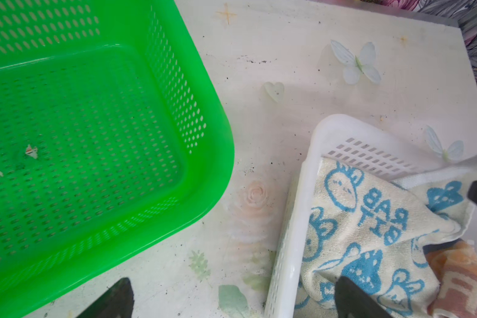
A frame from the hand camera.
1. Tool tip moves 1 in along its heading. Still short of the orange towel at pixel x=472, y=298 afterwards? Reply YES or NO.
YES
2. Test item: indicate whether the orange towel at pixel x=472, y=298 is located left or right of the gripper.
The side of the gripper that the orange towel at pixel x=472, y=298 is on is the right.
